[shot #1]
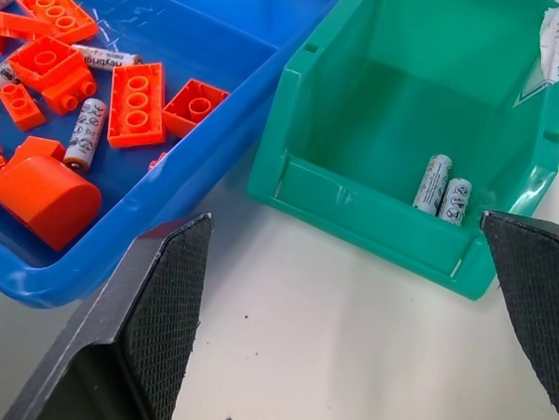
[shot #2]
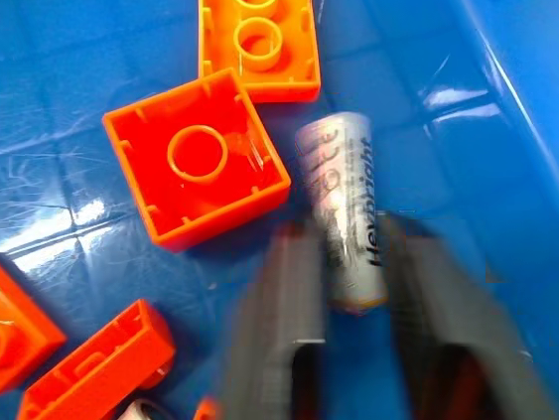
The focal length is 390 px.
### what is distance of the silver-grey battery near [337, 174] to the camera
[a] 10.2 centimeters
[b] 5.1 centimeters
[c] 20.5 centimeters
a

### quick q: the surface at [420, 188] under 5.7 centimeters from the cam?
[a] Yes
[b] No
b

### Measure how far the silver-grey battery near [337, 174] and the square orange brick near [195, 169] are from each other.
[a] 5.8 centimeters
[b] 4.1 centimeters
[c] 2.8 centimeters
b

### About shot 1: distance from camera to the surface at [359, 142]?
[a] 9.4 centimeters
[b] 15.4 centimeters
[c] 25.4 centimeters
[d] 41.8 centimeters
c

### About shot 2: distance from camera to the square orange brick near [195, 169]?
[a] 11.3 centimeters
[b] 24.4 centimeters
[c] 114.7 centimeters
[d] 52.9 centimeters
a

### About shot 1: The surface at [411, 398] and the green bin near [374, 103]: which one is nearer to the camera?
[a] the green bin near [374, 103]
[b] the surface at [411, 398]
b

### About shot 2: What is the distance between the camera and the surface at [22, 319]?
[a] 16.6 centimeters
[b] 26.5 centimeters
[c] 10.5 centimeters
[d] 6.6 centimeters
c

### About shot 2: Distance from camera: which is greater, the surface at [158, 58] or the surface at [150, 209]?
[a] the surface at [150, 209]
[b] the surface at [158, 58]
b

